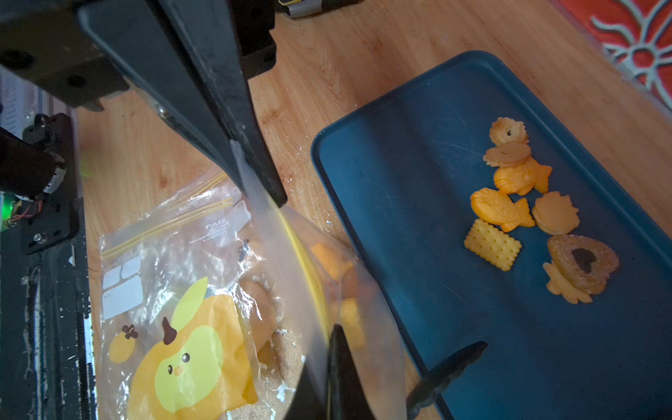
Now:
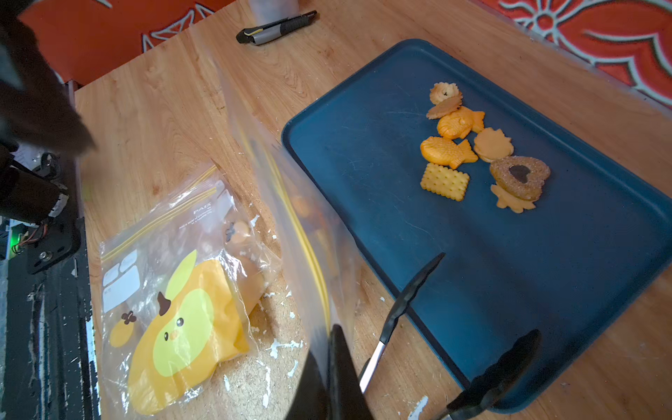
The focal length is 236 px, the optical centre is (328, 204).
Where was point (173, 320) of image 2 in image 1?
[178, 354]
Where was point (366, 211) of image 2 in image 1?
[397, 259]
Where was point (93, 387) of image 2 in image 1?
[91, 391]
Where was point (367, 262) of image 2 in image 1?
[392, 320]
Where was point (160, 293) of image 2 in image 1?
[165, 318]
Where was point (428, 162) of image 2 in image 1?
[477, 217]
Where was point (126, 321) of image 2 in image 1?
[127, 335]
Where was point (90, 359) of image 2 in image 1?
[88, 360]
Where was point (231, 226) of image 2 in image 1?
[245, 244]
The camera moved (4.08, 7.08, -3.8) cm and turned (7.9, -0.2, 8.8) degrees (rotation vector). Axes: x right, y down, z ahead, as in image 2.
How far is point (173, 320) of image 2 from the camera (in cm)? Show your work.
In image 1: (178, 354)
Lens distortion: small, but non-square pixels can throw off triangulation
Depth ≈ 23.9 cm
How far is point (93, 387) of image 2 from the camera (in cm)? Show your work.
In image 1: (91, 391)
Lens distortion: small, but non-square pixels can throw off triangulation
Depth ≈ 26.7 cm
